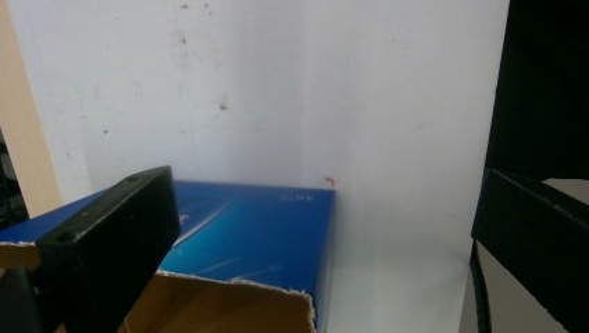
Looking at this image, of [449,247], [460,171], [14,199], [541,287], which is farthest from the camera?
[14,199]

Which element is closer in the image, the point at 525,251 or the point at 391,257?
the point at 525,251

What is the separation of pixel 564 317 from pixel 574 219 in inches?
0.88

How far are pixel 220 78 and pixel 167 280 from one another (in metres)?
0.21

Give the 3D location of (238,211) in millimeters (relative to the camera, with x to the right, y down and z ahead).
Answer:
(-50, 39, 266)

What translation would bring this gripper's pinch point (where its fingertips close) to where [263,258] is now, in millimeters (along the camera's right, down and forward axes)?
(-30, 52, 82)

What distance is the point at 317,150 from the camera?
1.015ft

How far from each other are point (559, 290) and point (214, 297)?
28.7 cm

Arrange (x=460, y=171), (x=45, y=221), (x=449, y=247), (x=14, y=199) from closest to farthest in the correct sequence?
1. (x=45, y=221)
2. (x=460, y=171)
3. (x=449, y=247)
4. (x=14, y=199)

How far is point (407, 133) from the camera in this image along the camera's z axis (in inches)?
11.32

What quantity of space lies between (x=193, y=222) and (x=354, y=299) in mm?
216

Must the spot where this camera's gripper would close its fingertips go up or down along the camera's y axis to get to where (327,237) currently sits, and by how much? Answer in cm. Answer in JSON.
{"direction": "down", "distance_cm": 4.7}

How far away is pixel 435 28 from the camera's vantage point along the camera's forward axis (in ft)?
0.85

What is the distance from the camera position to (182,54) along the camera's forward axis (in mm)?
308

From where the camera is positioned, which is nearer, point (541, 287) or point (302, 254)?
point (541, 287)

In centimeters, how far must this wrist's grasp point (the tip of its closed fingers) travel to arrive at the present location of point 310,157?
20.0

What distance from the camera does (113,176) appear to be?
0.37m

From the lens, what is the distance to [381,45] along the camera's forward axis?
0.27 meters

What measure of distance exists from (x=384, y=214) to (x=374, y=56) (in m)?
0.16

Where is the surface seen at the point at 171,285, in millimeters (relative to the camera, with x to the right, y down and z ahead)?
(-120, 116, 293)

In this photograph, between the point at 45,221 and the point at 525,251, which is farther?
the point at 45,221

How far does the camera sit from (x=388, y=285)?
1.110 ft

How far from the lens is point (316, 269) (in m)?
0.19

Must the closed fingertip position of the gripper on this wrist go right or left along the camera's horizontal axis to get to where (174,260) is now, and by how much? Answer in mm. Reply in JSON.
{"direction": "left", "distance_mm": 87}

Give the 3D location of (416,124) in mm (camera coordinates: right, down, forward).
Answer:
(114, -40, 284)

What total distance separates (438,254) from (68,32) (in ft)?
1.52

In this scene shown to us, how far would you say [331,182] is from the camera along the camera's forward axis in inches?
12.45
